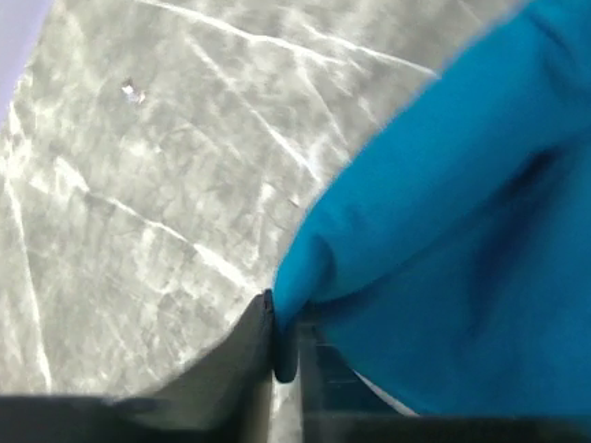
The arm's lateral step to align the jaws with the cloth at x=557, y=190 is three inches to the right.
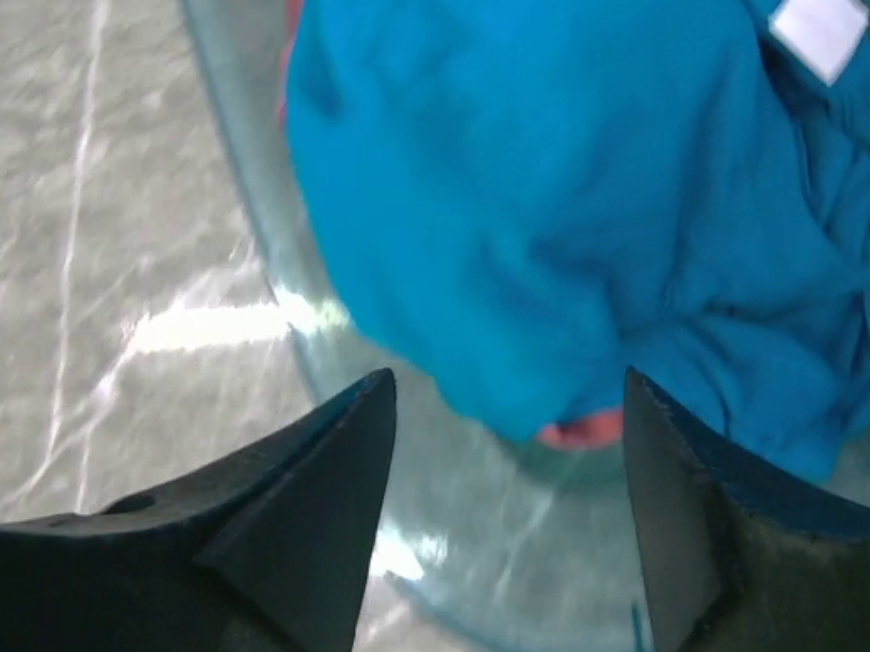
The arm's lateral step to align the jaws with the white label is three inches to the right.
